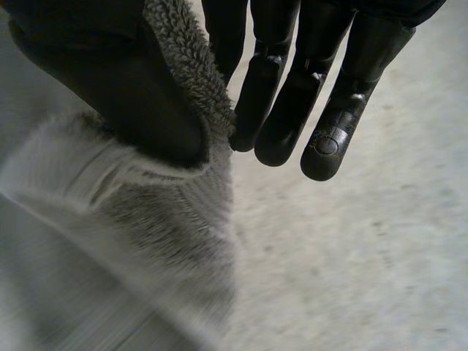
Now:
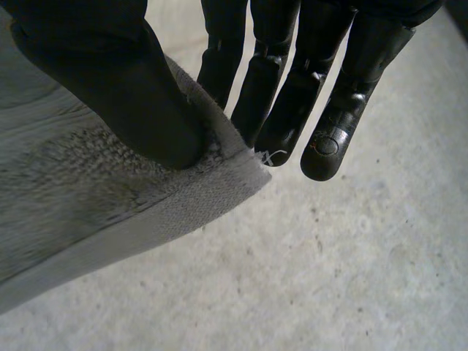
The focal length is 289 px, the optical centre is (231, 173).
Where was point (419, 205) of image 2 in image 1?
out of view
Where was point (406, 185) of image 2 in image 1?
out of view
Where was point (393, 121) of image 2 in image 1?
[450, 129]
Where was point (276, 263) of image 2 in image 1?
[342, 288]
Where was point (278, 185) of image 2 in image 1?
[335, 205]
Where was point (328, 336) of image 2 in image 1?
out of view
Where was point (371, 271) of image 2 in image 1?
[446, 292]
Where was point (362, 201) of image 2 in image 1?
[426, 216]
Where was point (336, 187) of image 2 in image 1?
[395, 203]
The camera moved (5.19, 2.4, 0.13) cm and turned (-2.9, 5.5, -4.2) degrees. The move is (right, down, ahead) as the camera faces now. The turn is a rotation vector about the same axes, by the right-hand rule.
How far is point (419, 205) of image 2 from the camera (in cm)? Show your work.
Same point in image 1: out of view, so can't triangulate
Depth by eye ≈ 68.2 cm
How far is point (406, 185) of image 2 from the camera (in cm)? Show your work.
Same point in image 1: out of view, so can't triangulate
Depth by eye ≈ 68.4 cm
